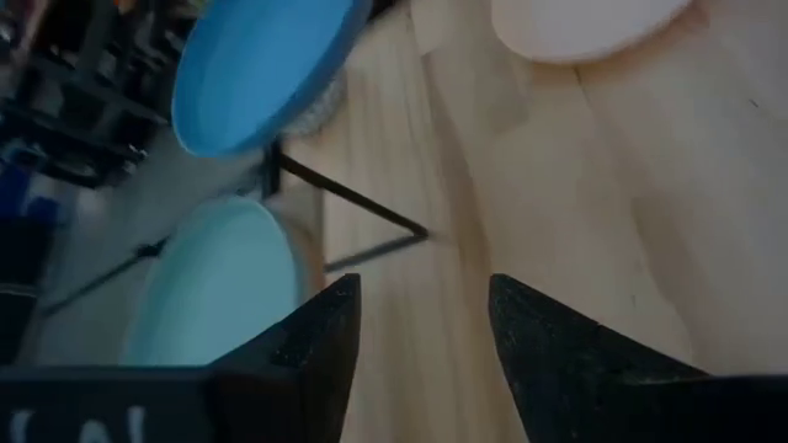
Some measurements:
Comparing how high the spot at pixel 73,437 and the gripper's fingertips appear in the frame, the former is lower.
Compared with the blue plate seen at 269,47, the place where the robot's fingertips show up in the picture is lower.
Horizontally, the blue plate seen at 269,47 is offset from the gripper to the left.
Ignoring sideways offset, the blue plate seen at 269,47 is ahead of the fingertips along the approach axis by 208 millimeters.
